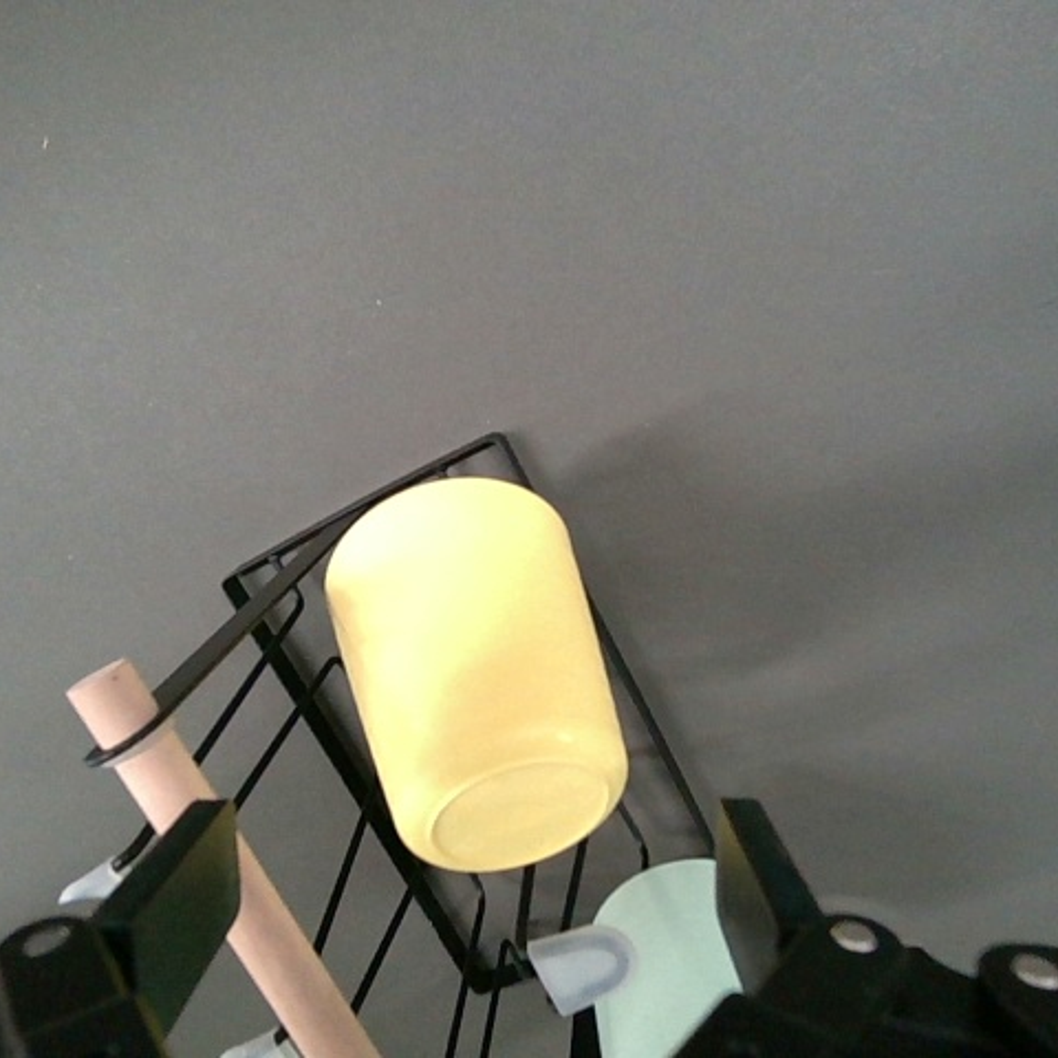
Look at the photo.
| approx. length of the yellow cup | 9.9cm. |
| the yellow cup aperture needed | 6.2cm. |
